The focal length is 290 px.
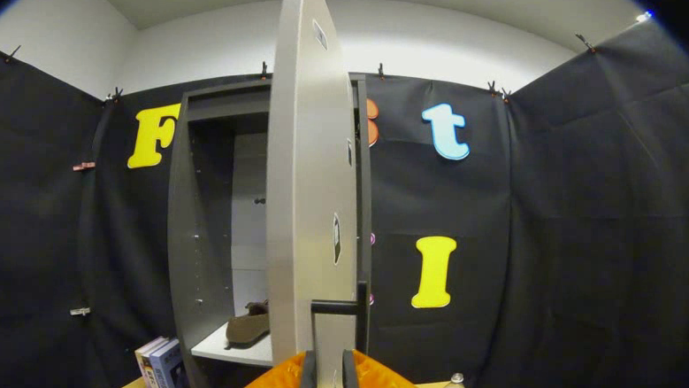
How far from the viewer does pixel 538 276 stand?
2.561 feet

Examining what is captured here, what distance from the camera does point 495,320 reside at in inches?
34.69

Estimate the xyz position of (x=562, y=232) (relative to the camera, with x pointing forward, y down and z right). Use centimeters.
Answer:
(72.5, 10.7, 69.4)

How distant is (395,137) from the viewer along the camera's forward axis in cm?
99.6

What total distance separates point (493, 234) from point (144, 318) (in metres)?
1.327

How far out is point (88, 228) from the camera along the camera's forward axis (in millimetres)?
789

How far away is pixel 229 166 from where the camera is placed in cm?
74.7

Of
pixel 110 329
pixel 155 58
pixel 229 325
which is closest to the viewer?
pixel 229 325

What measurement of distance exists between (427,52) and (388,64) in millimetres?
214

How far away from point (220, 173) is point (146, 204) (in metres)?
0.444

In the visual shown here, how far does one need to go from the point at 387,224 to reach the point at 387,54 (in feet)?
2.729

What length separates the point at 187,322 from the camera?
0.460 meters

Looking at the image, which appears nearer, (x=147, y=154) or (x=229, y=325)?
(x=229, y=325)

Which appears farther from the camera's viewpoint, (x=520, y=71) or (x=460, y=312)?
(x=520, y=71)

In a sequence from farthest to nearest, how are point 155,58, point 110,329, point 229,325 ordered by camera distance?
point 155,58 > point 110,329 > point 229,325

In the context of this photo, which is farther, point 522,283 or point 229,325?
point 522,283

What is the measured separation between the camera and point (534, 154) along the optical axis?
873mm

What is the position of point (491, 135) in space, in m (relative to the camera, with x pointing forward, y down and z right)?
(0.996, -0.271, 0.559)

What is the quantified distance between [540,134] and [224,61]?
1.259m

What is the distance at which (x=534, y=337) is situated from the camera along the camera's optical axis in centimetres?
70.5

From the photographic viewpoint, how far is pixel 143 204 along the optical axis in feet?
2.855

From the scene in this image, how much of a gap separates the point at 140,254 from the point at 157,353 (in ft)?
1.605

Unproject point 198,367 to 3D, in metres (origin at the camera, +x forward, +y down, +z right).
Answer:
(0.453, 0.413, -0.313)
